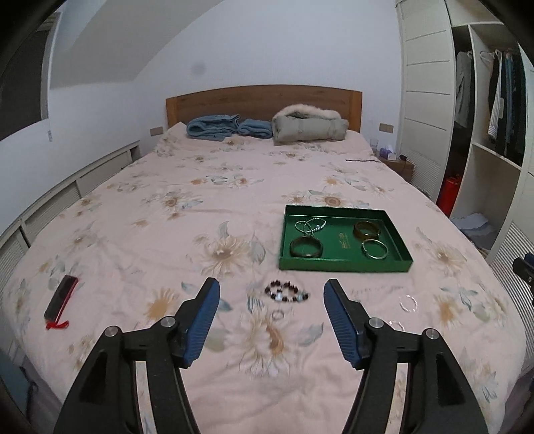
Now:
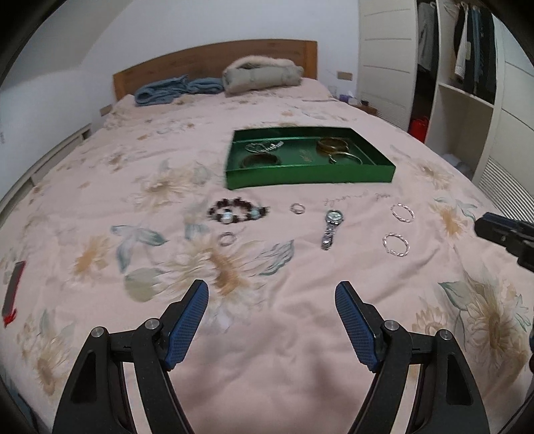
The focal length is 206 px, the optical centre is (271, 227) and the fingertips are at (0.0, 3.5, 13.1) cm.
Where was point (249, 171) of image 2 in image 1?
[298, 260]
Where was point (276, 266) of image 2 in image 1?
[310, 340]
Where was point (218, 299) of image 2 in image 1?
[269, 356]
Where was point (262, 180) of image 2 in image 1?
[307, 267]
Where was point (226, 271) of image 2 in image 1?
[276, 339]
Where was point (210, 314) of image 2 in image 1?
[264, 365]
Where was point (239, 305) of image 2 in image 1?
[283, 362]
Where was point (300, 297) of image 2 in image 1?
[322, 362]
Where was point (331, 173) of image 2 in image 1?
[361, 266]
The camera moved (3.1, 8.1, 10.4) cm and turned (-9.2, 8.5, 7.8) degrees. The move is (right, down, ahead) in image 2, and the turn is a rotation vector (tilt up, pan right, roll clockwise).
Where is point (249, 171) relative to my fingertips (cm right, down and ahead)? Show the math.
Match in image 1: (298, 260)
Lens distortion: small
Corrected for the turn = (298, 260) rotated by (9.2, -8.5, -7.8) degrees = (269, 225)
Shift in y = 225 - 171 = 54 px
Pixels from centre = 225 - 227 = -2 px
Depth = (focal length * move down - pixels from centre * move ahead) / shift = (206 * 8.1 - (-2) * 10.4) / 54 = (1668.6 - (-20.8)) / 54 = 1689.4 / 54 = 31.3 cm
Right of the camera ≈ -3.5 cm
Down from the camera ≈ -8.8 cm
Offset = (right, down, depth) - fingertips = (-3.5, -8.8, 31.3) - (0.0, 3.5, 13.1) = (-3.5, -12.3, 18.2) cm
Between the fingers? no
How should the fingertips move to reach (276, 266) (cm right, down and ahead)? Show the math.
Match in image 1: (310, 340)
Lens distortion: too large to triangulate
Depth by eye ≈ 21.1 cm
Right of the camera = (x - centre x) * depth / focal length = (276 - 271) * 21.1 / 206 = 0.5 cm
Down from the camera = (y - centre y) * depth / focal length = (266 - 227) * 21.1 / 206 = 4.0 cm
Offset = (right, down, depth) - fingertips = (0.5, 4.0, 21.1) - (0.0, 3.5, 13.1) = (0.5, 0.5, 8.0) cm
Between the fingers? no
